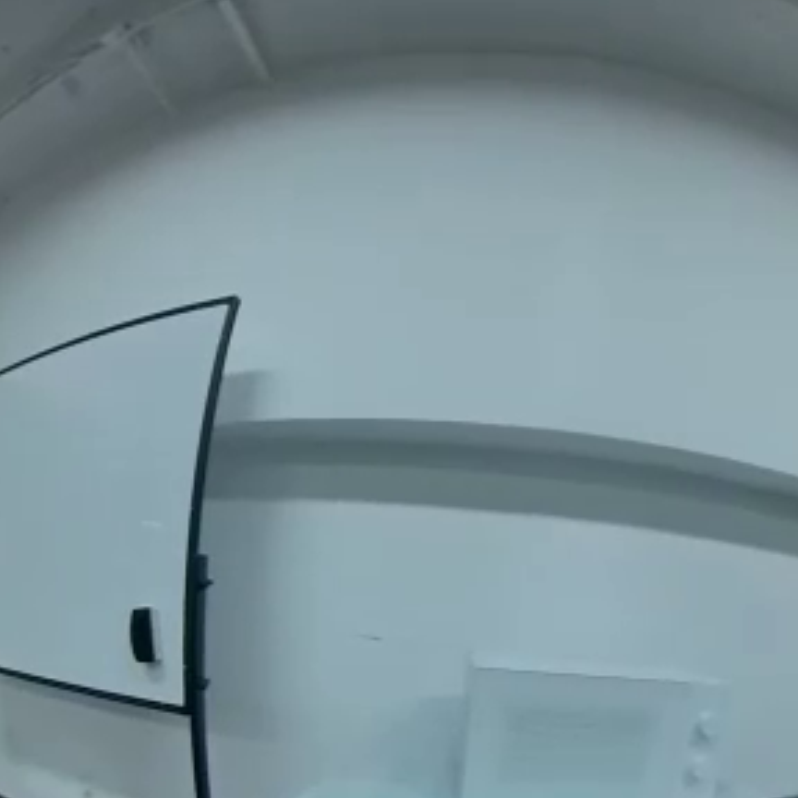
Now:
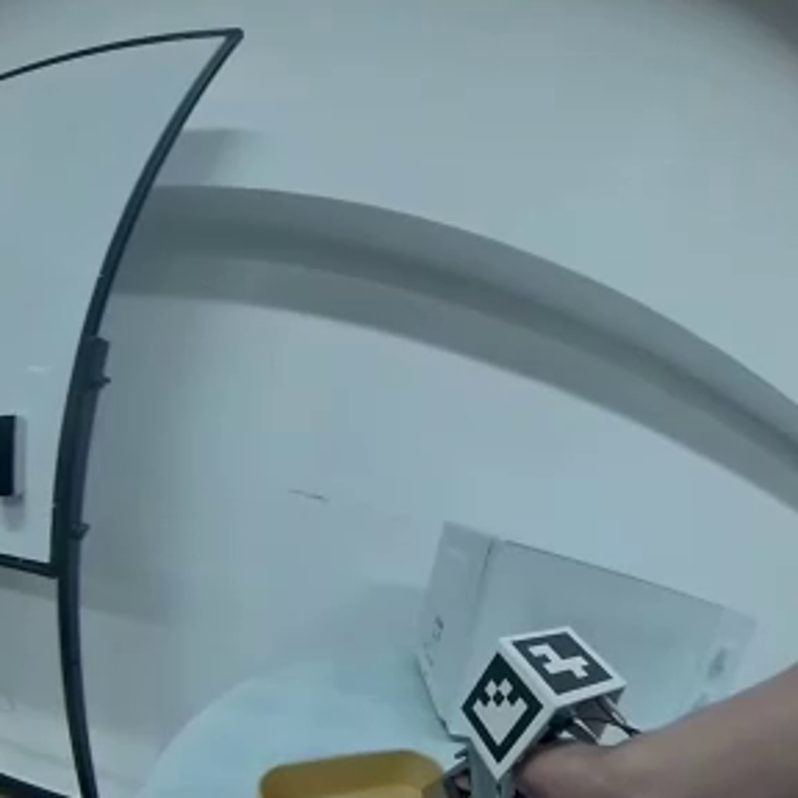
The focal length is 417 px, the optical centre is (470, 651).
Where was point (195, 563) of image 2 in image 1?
[290, 696]
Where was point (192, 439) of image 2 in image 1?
[278, 604]
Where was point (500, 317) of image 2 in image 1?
[487, 471]
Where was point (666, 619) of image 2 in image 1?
[630, 702]
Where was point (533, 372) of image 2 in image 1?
[523, 508]
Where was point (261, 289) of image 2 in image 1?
[309, 487]
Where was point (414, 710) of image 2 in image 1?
[444, 797]
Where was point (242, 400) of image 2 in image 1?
[309, 572]
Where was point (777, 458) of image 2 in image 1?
[771, 516]
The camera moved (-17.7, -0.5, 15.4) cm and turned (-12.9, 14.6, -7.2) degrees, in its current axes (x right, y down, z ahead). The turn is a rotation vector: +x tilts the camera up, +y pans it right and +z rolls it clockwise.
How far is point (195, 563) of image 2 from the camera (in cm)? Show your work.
Match in image 1: (290, 696)
Lens distortion: too large to triangulate
Depth by eye ≈ 75.1 cm
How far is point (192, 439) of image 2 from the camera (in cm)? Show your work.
Match in image 1: (278, 604)
Lens distortion: too large to triangulate
Depth by eye ≈ 66.8 cm
